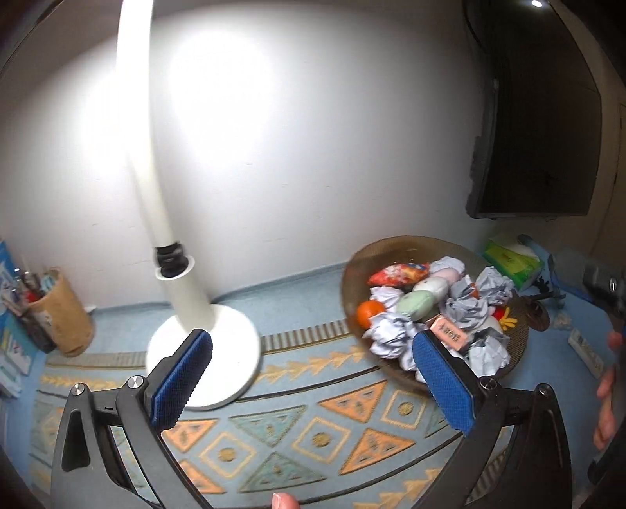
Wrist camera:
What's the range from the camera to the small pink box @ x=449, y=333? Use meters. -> That's 0.203 m.
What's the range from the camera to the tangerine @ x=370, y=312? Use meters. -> That's 0.253 m.
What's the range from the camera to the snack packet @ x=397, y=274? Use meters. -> That's 0.288 m.
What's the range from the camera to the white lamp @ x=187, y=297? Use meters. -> That's 0.207 m.
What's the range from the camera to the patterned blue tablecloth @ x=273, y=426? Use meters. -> That's 0.200 m.
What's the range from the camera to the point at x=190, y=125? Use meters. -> That's 0.181 m.
